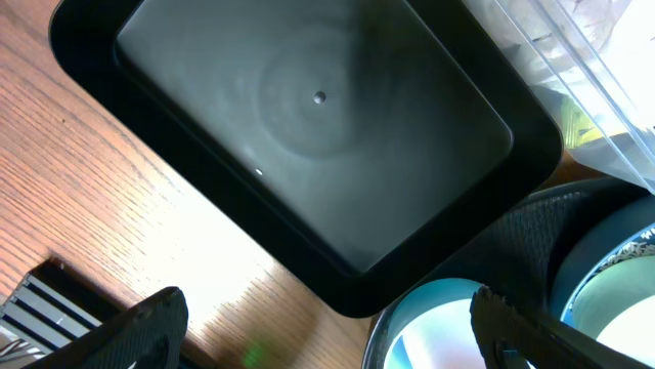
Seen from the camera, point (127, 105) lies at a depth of 220 millimetres.
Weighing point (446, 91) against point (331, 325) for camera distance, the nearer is point (446, 91).
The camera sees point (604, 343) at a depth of 228 millimetres.
